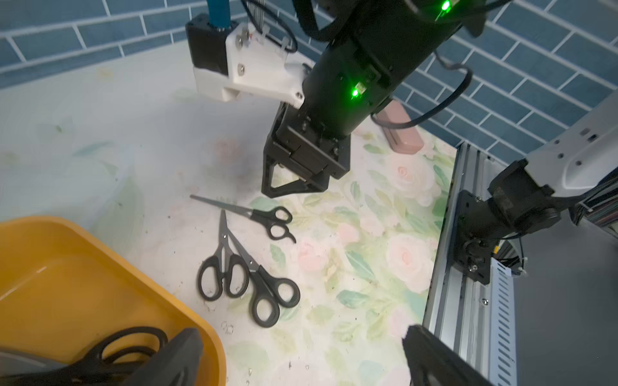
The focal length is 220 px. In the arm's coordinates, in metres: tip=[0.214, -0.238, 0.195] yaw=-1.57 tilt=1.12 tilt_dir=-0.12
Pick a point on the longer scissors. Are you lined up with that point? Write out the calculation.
Longer scissors: at (267, 219)
Going straight down, the gripper lands at: (262, 358)
Error right in the image ≈ -0.011 m, ignoring height (the point only appears right of the landing spot because of the viewpoint)
Error up in the image ≈ 0.163 m
Image right, in the arm's axes = (cos(yaw), sin(yaw)) = (cos(-1.57), sin(-1.57)) = (0.001, -1.000)
Image up, in the arm's axes = (-sin(yaw), cos(yaw)) = (1.000, 0.001)
Move = error right × image right + error up × image up = -0.011 × (0.001, -1.000) + 0.163 × (1.000, 0.001) = (0.163, 0.011) m
Target = tip + move = (0.214, -0.238) + (0.163, 0.011) = (0.377, -0.227) m
Distance to move = √(0.163² + 0.011²) = 0.163 m
Lined up (within 0.02 m)? 0.163 ≥ 0.02, so no
